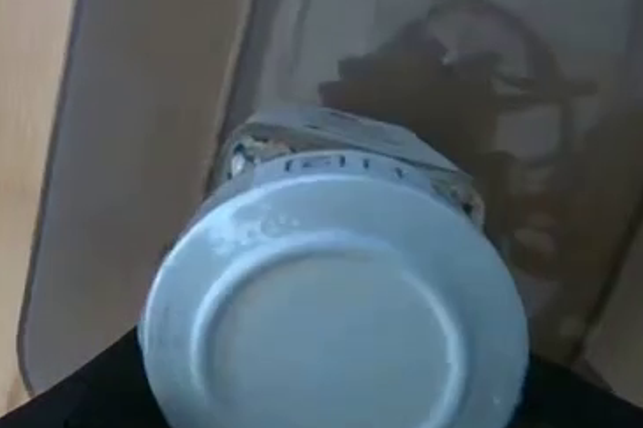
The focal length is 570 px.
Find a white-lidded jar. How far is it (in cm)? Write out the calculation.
Pixel: (335, 349)
Edges: (182, 234), (513, 411)
Apparent span = √((513 − 182)² + (411 − 234)²) = 375 px
Actual span ≈ 4.5 cm
Distance = focal length × actual span / apparent span = 570 × 4.5 / 375 = 6.8 cm
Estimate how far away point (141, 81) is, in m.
0.175
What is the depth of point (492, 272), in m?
0.066
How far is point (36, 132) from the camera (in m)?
0.188
